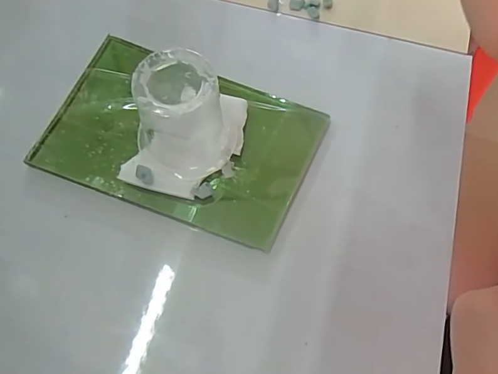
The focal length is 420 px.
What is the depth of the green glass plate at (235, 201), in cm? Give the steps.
Endpoints: (66, 99), (301, 186)
Physical span: about 10.1 cm
Span in pixels = sqrt((301 - 66)^2 + (186 - 99)^2) = 251 px
Distance = focal length * physical span / span in pixels = 420 * 10.1 / 251 = 16.9 cm
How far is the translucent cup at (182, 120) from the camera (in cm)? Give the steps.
Endpoints: (181, 48), (182, 176)
Physical span: about 4.6 cm
Span in pixels = sqrt((182 - 181)^2 + (176 - 48)^2) = 128 px
Distance = focal length * physical span / span in pixels = 420 * 4.6 / 128 = 15.1 cm
